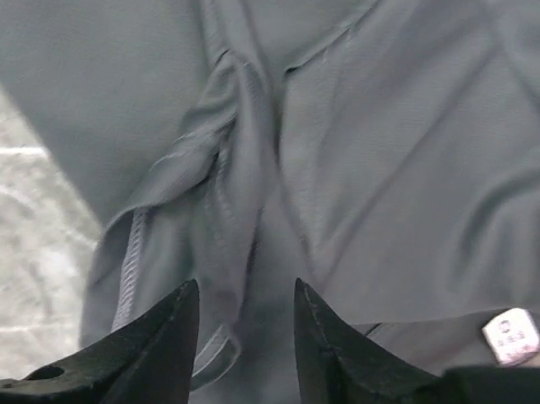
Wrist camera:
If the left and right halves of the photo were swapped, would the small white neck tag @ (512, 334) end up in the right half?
no
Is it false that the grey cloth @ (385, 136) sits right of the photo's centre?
no
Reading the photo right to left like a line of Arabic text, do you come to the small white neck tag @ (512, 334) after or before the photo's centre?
before
